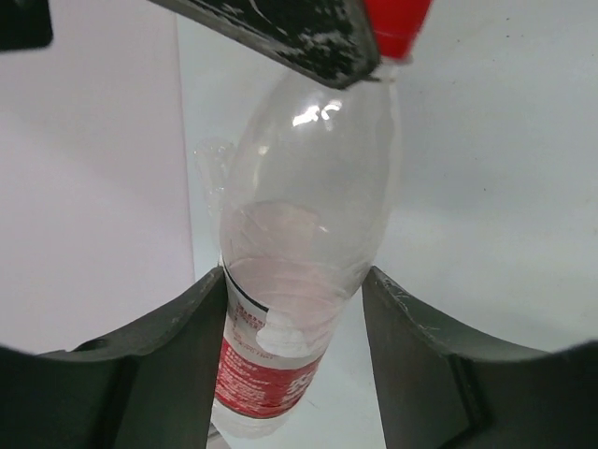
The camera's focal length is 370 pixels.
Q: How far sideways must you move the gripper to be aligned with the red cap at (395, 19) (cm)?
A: Around 2.5 centimetres right.
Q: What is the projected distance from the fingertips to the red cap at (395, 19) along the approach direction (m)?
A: Roughly 0.016 metres.
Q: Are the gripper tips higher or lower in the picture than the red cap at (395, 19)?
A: In the picture, the gripper tips appear lower than the red cap at (395, 19).
